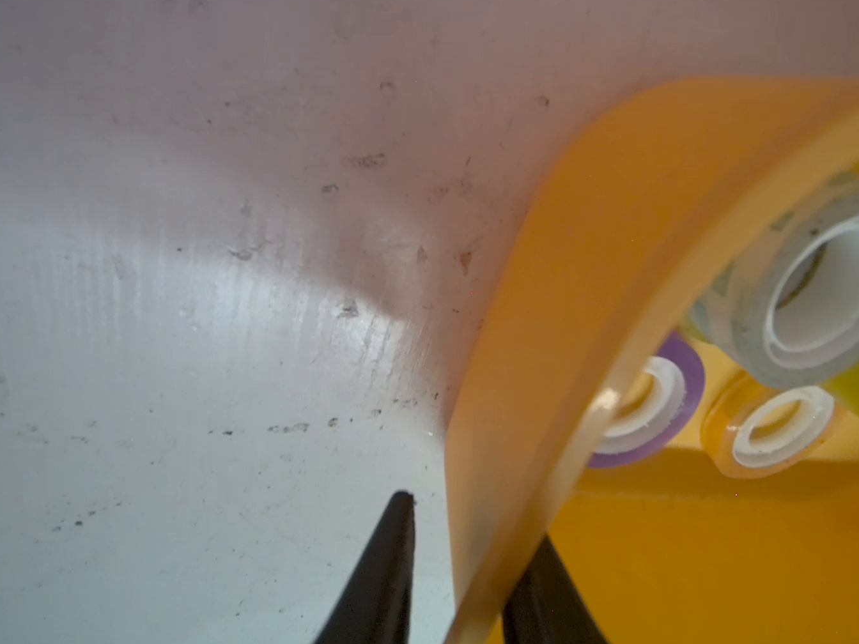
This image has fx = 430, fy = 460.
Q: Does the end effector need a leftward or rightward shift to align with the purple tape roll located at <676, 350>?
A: right
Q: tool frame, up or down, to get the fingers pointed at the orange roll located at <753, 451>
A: down
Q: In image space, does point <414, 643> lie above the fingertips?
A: no
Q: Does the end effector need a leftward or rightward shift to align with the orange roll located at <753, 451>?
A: right
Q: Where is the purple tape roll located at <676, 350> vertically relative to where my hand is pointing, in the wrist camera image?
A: up 0.008 m
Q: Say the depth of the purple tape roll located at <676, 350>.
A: 0.135 m
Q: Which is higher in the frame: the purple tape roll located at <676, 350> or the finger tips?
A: the purple tape roll located at <676, 350>
